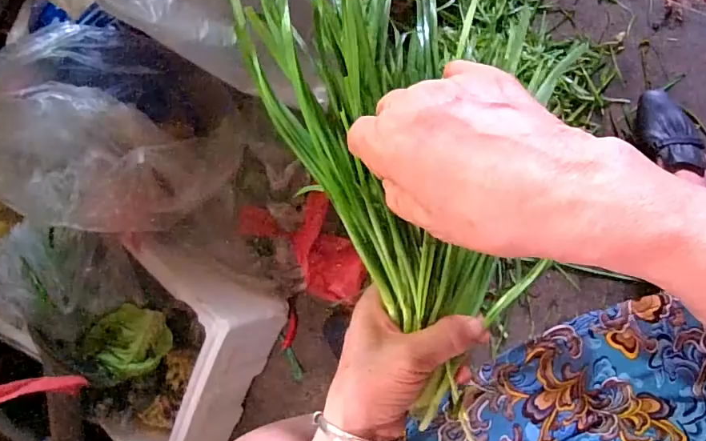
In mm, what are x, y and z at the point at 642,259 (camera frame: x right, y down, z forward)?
(107, 11, 160)

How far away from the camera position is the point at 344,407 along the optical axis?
0.279 m

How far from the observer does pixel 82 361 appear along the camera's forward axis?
2.322ft

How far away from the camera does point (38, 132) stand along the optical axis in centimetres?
58.6

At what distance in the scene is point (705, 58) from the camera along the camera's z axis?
1.838 ft

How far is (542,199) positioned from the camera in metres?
0.173

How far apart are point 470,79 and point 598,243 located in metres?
0.092

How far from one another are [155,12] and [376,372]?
0.416 meters

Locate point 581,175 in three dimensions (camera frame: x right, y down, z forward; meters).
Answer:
(0.085, -0.019, 0.170)

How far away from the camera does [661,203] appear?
159 millimetres

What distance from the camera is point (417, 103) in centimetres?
20.5

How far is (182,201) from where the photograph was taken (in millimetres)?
692

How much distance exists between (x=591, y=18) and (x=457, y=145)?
23.94 inches

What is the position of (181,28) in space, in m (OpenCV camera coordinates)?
(-0.184, -0.207, 0.475)

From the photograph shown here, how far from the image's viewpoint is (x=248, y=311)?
726 mm
